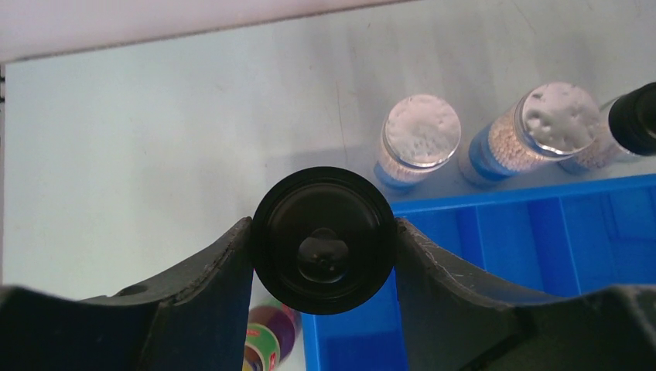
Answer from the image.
Estimate the camera's range to pixel (96, 21).
A. 16 in B. 25 in
A

Estimate the camera's range to pixel (27, 171).
A. 16 in B. 8 in
A

Would you say pixel (398, 308) or pixel (302, 32) is farther from the camera?
A. pixel (302, 32) B. pixel (398, 308)
A

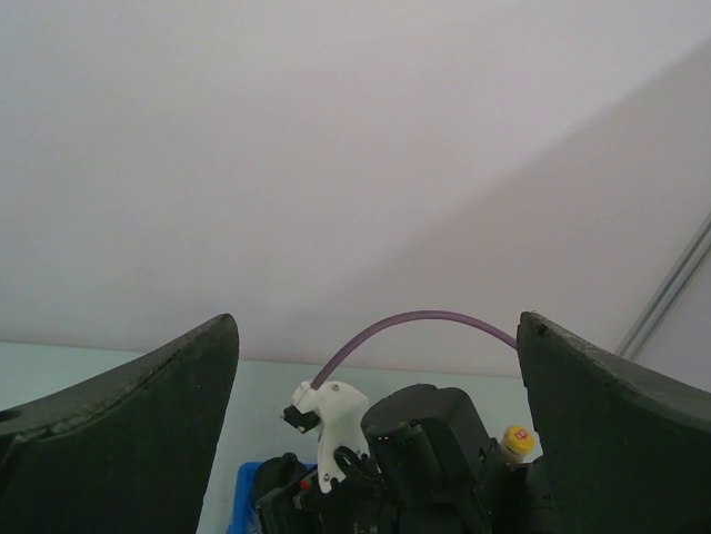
Estimate the camera's range to pixel (638, 377).
A. 4 in B. 2 in
A

Estimate the camera's range to pixel (688, 343).
A. 12 in B. 17 in C. 23 in D. 33 in
D

Would you say pixel (179, 506) or pixel (621, 67) is farther from the camera?
A. pixel (179, 506) B. pixel (621, 67)
B

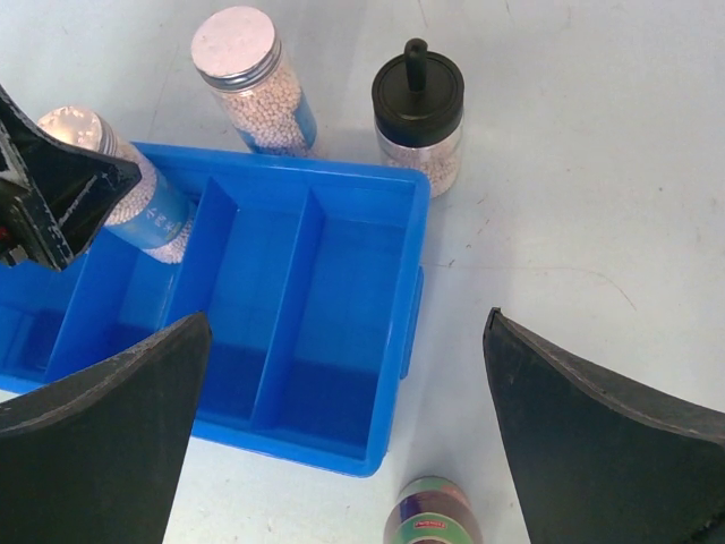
Estimate the camera's range to pixel (444, 221).
A. 16 in B. 9 in
A

Estimate the camera's range to pixel (378, 125).
A. 6 in B. 4 in C. 9 in D. 13 in
D

Would you say pixel (150, 491) or pixel (666, 33) is farther from the camera?
A. pixel (150, 491) B. pixel (666, 33)
B

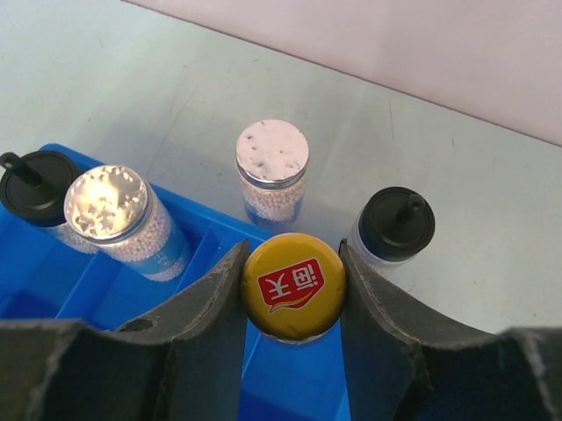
Estimate the camera's range to pixel (369, 124).
A. 4 in B. 9 in C. 2 in D. 19 in
D

Estimate the camera's range to pixel (310, 247).
A. 7 in B. 5 in
B

Would you say pixel (61, 230) or pixel (3, 73) is farther from the camera?
A. pixel (3, 73) B. pixel (61, 230)
A

